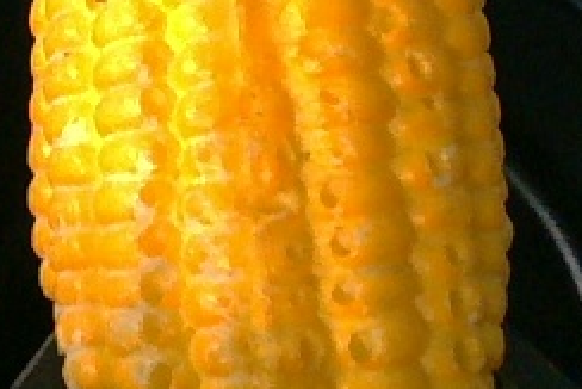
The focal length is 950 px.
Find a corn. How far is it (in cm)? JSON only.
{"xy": [256, 120], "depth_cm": 7.5}
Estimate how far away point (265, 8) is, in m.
0.079
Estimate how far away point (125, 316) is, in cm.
7.6
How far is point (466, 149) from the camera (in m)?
0.079
